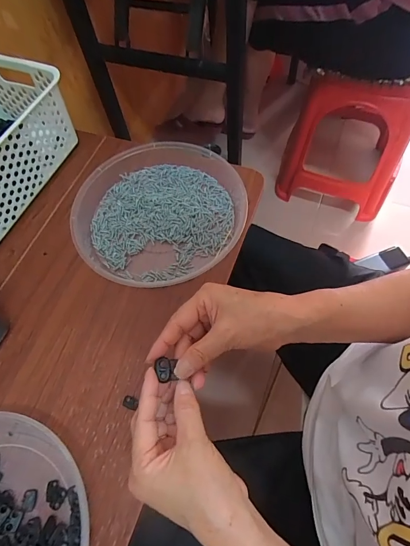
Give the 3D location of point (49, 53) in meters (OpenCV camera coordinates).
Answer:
(-0.359, -0.507, 0.762)

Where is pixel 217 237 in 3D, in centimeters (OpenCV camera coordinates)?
(1.8, -4.8, 45.4)

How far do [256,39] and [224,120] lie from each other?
26.2cm

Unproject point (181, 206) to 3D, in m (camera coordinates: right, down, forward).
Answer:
(-0.034, -0.095, 0.476)

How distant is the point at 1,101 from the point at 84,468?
59.0cm

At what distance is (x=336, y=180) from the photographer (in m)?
0.996

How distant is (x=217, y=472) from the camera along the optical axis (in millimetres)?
243

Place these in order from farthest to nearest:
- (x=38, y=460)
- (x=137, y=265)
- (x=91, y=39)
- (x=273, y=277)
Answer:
(x=91, y=39) → (x=273, y=277) → (x=137, y=265) → (x=38, y=460)

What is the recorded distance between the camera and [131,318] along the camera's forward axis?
1.356 ft

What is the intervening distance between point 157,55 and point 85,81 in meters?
0.225

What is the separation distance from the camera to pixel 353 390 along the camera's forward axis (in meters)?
0.323

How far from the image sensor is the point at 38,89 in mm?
517

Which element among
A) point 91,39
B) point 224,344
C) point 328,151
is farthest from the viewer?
point 328,151

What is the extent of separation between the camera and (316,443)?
36.9cm

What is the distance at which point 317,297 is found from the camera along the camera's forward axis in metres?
0.315

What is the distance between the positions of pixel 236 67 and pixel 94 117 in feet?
1.539

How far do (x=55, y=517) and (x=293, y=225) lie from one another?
1.007 meters

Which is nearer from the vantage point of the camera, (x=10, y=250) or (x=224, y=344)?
(x=224, y=344)

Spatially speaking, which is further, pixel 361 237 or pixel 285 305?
pixel 361 237

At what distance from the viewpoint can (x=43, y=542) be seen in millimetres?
311

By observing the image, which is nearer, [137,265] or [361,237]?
[137,265]

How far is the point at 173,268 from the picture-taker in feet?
1.443

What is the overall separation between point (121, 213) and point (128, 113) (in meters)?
0.897
